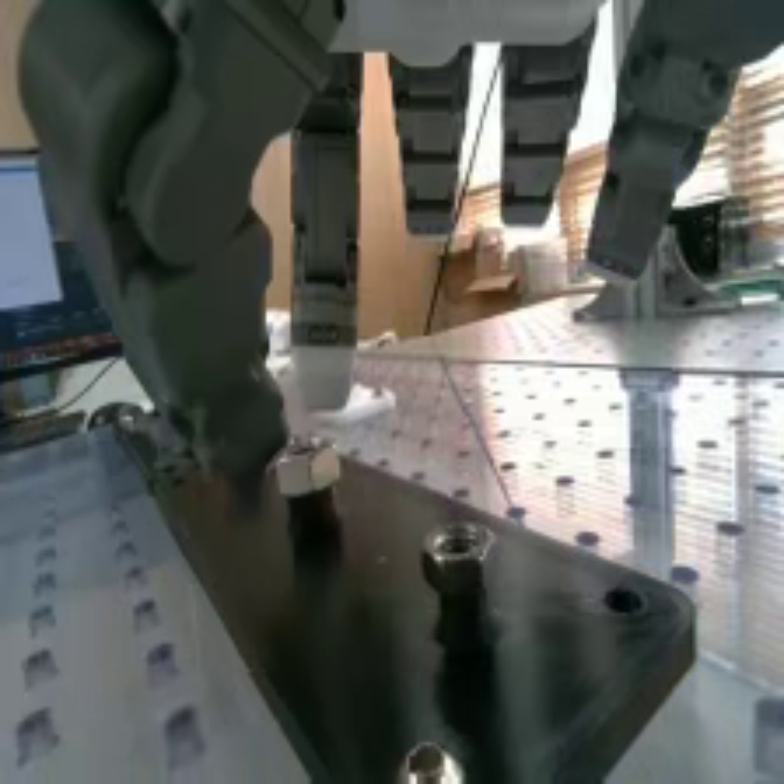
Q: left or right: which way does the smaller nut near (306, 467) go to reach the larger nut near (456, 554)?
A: Right
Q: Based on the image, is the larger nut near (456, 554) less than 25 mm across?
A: Yes
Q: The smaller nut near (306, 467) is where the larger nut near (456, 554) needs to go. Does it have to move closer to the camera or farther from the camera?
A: Farther
